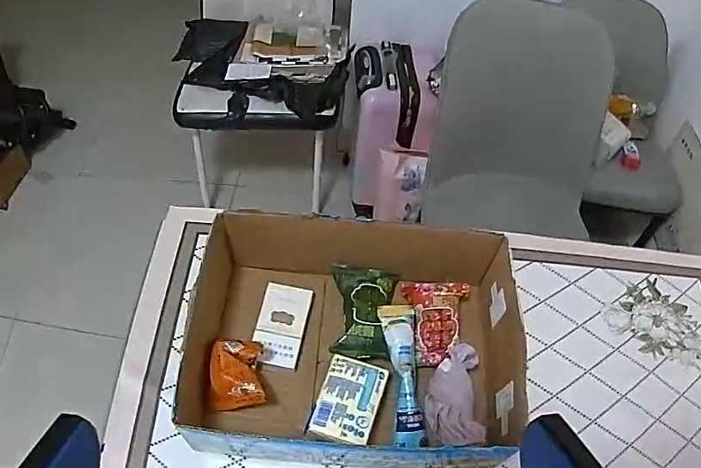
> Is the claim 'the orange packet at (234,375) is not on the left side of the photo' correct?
no
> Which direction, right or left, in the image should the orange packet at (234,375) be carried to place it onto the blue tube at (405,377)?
right
